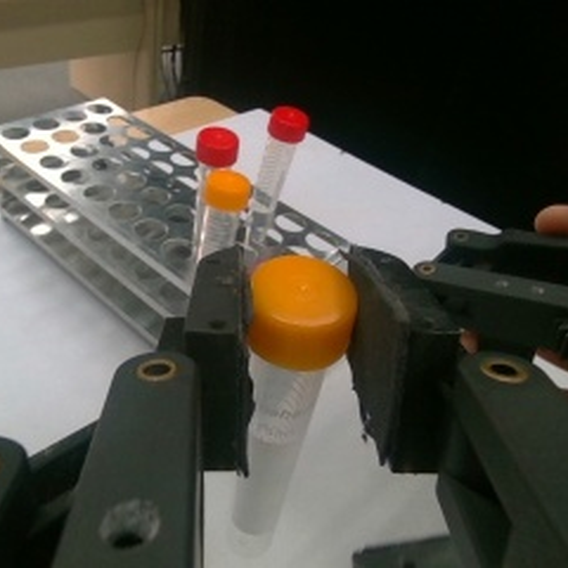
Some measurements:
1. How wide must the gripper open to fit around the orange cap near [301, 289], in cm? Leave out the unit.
2
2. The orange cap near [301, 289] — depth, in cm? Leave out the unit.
10
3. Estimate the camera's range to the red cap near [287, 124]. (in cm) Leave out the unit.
27
